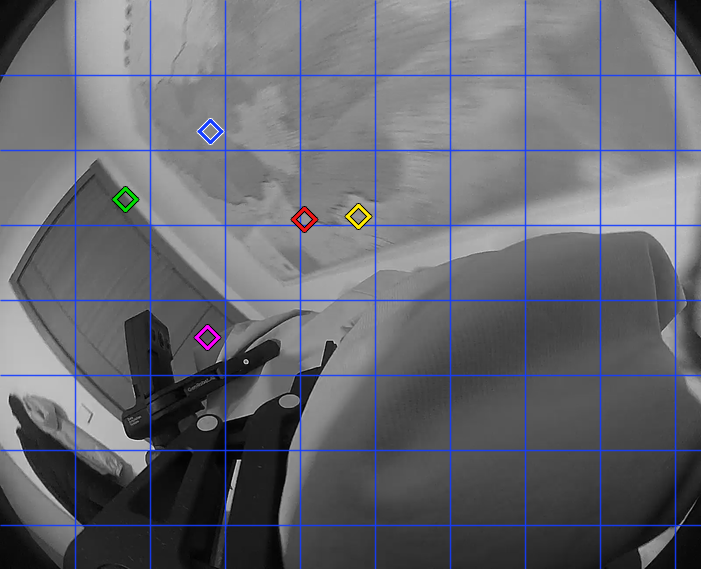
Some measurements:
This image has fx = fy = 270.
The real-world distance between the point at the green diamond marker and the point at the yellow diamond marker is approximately 144.6 centimetres.
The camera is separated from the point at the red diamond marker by 42.2 centimetres.
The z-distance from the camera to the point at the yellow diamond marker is 34.3 centimetres.
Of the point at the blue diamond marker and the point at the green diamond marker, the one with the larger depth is the point at the green diamond marker.
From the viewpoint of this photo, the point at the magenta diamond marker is 123.5 centimetres away.
